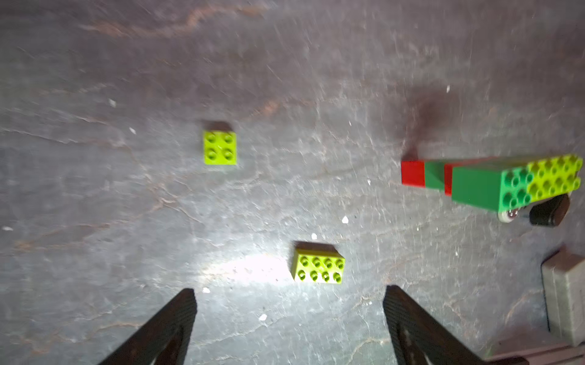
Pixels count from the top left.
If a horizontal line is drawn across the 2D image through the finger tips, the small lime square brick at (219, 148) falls above it.
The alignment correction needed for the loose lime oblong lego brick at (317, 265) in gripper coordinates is 3.4 cm right and 11.2 cm down.
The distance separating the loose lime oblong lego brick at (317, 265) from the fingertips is 16.7 cm.
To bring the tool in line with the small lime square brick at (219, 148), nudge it left.
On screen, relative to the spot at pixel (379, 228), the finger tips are lower.
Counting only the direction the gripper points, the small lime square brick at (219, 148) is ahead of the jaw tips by 14.2 cm.
